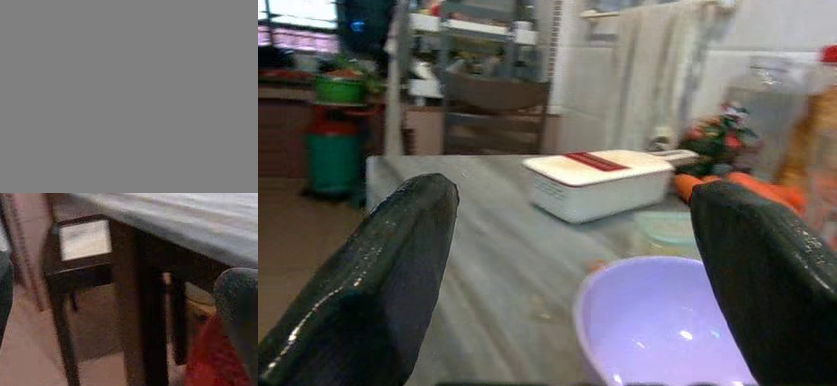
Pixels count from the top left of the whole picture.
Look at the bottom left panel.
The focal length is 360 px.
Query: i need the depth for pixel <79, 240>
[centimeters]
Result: approximately 105.2 cm
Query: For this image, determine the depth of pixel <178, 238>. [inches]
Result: approximately 15.6 in
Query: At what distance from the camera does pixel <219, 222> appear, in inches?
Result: approximately 15.6 in
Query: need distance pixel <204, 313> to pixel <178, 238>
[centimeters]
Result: approximately 78.7 cm
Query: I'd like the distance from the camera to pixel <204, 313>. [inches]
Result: approximately 45.4 in
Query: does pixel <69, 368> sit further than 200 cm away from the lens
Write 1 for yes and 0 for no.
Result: 0
